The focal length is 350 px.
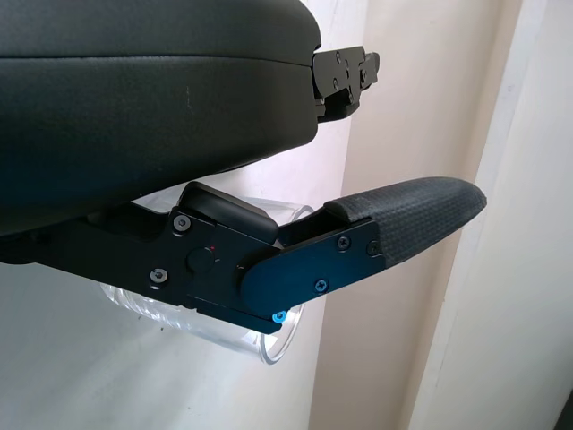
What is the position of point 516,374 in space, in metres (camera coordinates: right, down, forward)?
(0.490, 0.344, 0.740)

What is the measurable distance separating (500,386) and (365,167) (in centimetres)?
56.4

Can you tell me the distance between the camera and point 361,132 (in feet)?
2.121

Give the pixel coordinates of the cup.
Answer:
(269, 346)

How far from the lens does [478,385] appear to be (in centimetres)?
76.4

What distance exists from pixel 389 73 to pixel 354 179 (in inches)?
7.77

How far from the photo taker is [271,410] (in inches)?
16.92

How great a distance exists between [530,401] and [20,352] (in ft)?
3.163

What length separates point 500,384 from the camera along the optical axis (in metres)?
0.752

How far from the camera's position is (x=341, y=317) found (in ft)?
2.662

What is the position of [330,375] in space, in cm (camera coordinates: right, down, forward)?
(11.4, 41.1, 88.4)

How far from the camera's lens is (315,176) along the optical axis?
41.9 centimetres

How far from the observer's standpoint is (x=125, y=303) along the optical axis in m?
0.164

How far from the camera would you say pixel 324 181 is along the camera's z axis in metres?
0.458
